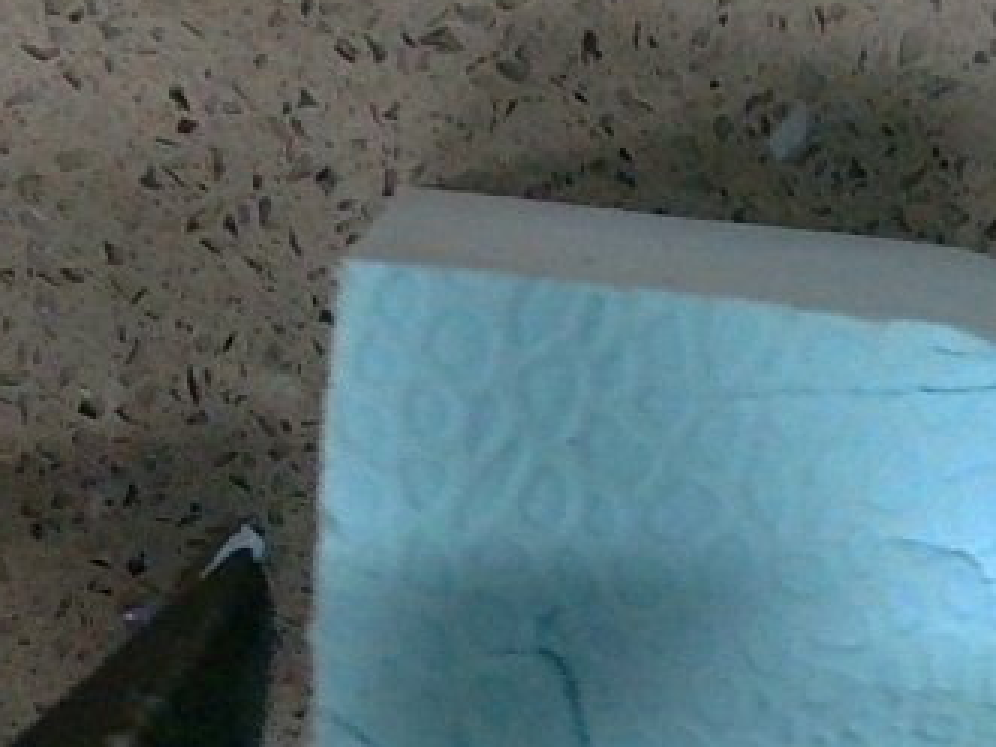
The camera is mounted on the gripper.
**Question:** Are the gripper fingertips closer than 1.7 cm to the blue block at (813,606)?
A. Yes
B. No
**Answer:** B

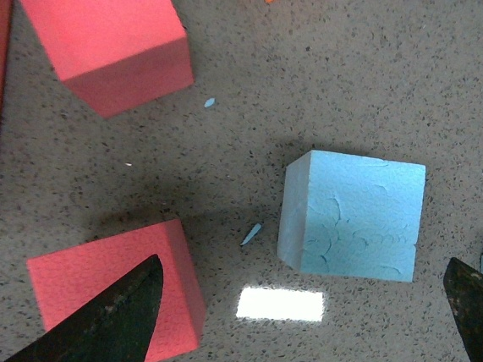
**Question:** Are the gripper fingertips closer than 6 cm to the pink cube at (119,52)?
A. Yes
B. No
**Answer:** B

